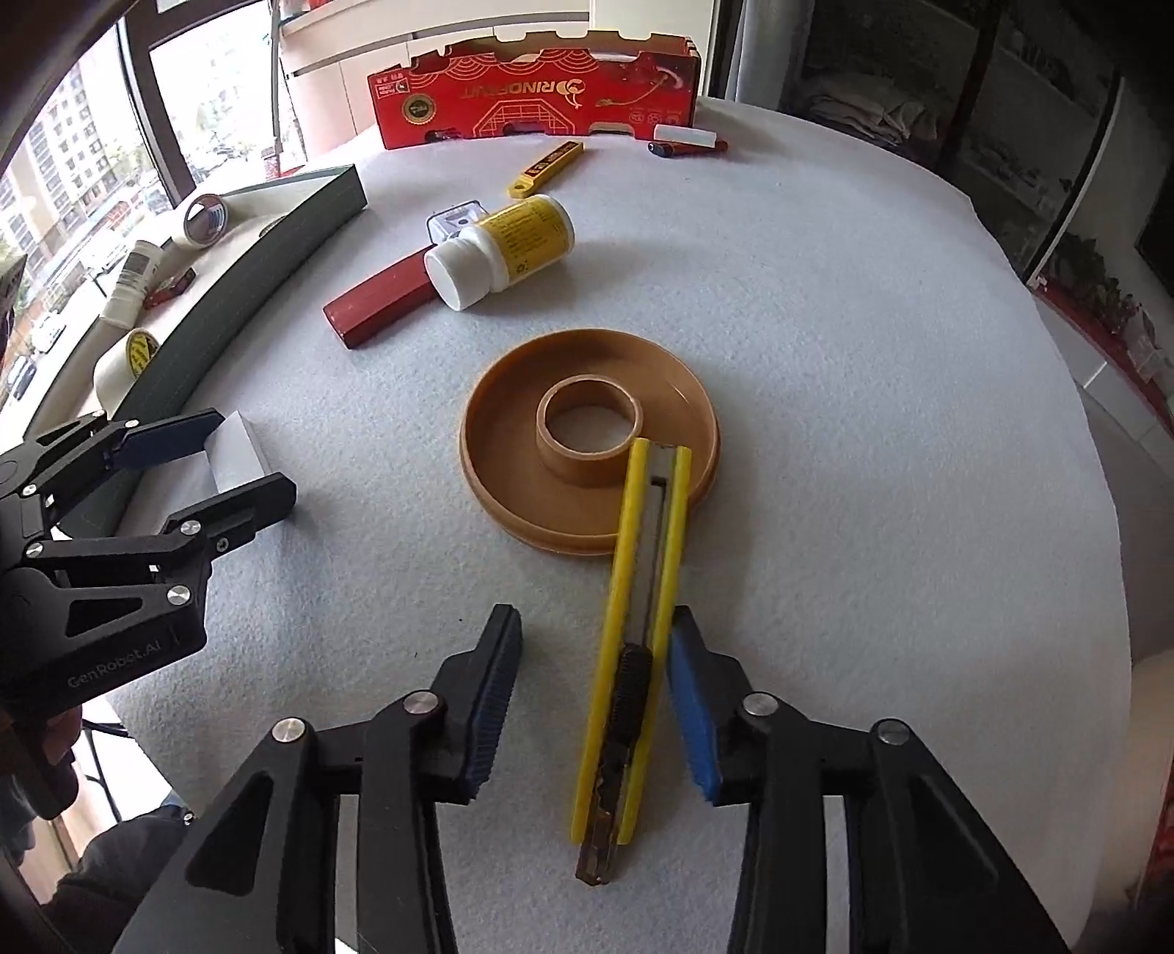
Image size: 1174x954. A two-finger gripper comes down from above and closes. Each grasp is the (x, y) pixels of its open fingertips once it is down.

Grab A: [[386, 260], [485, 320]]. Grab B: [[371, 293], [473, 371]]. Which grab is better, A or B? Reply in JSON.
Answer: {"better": "A", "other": "slips"}

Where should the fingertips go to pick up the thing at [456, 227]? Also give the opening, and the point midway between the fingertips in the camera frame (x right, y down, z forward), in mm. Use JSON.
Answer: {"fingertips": [[401, 251], [496, 314]], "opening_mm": 86, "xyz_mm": [-69, -103, 183]}

